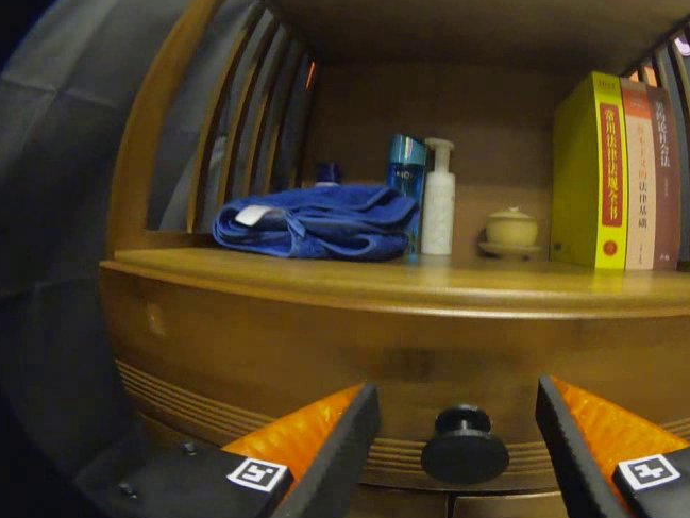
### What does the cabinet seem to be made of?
Brown varnished wood

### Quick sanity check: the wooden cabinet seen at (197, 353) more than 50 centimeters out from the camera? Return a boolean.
false

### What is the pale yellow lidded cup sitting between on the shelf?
It sits between the white pump bottle and the row of books.

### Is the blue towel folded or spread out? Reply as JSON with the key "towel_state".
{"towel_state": "folded"}

